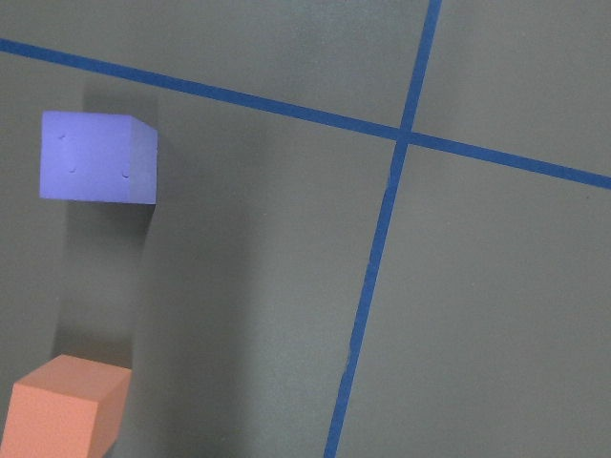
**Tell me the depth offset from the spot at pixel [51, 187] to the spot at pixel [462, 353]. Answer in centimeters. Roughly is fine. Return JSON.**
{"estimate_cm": 7}

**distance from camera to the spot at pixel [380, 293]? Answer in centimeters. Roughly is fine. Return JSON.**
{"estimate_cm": 37}

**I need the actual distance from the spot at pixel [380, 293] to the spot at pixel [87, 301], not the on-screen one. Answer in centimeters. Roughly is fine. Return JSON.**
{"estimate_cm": 24}

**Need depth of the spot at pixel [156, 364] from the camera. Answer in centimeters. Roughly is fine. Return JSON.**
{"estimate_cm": 37}

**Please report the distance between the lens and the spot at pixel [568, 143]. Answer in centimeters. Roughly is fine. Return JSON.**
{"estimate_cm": 37}

